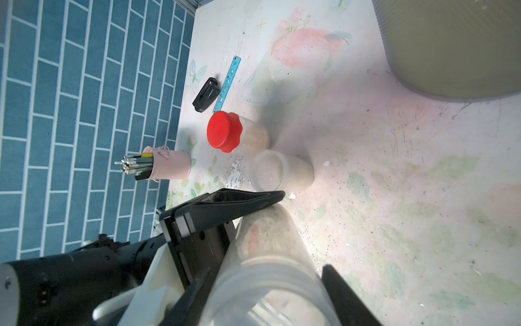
### By how much should the gripper move forward to bring its tips level with the red-capped jar? (Unit: cm) Round it. Write numbers in words.
twenty-six centimetres

### Would you say the red-capped jar is left or right of the gripper?
left

